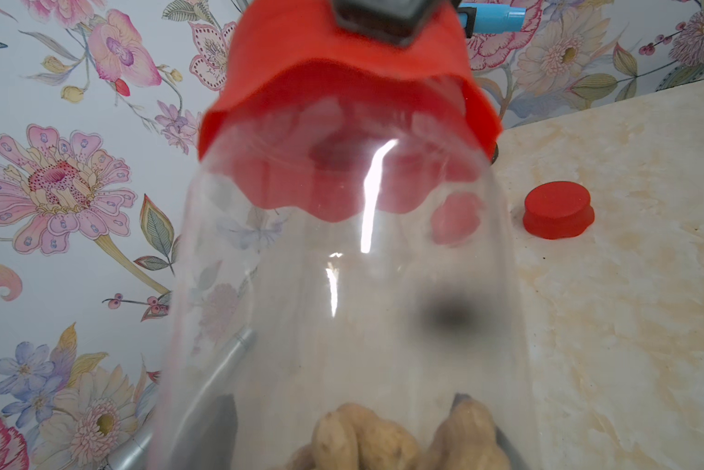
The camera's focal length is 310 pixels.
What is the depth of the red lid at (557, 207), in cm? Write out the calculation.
Actual span ≈ 7.0 cm
Edge pixels: (554, 181), (561, 238)
Apparent span = sqrt((561 - 554)^2 + (238 - 181)^2) = 57 px
Distance = focal length * actual span / apparent span = 310 * 7.0 / 57 = 38.1 cm
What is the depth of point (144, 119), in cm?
45.8
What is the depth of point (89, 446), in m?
0.366
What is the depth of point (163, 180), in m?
0.471
